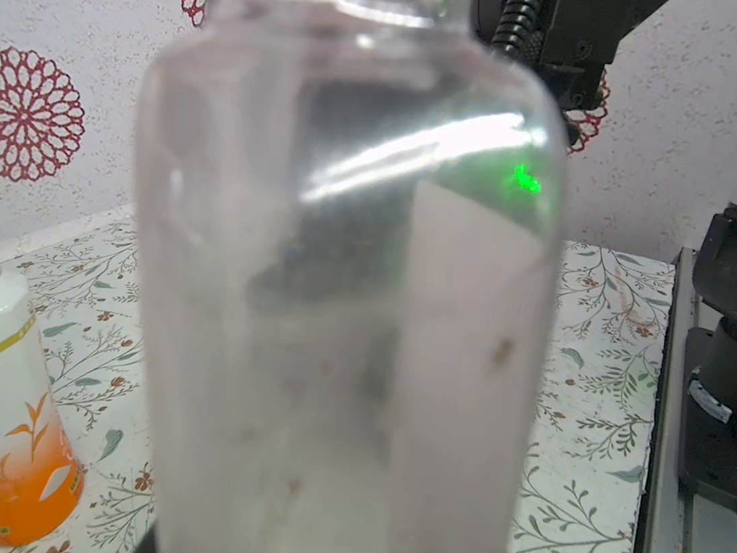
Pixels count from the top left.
Find the distance between the surface at [713, 37] and the surface at [565, 351].
A. 396 millimeters
B. 181 millimeters
A. 396 millimeters
How much distance lies between the surface at [594, 274] and the surface at [619, 454], point to point?
A. 263 millimeters
B. 133 millimeters
C. 187 millimeters
D. 369 millimeters
A. 263 millimeters
Guess how far the surface at [619, 454] is from the lens.
A. 741 millimeters
B. 516 millimeters
C. 359 millimeters
C. 359 millimeters
Depth-wise, the surface at [132, 310] or the surface at [594, 274]: which comes first?
A. the surface at [132, 310]
B. the surface at [594, 274]
A. the surface at [132, 310]
Which one is more in the foreground, the surface at [713, 37] or the surface at [711, 479]?
A. the surface at [711, 479]
B. the surface at [713, 37]
A. the surface at [711, 479]
How far do you reckon the surface at [711, 479] is from the surface at [132, 310]?
A. 496 millimeters
B. 2214 millimeters
C. 234 millimeters
D. 1048 millimeters
A. 496 millimeters
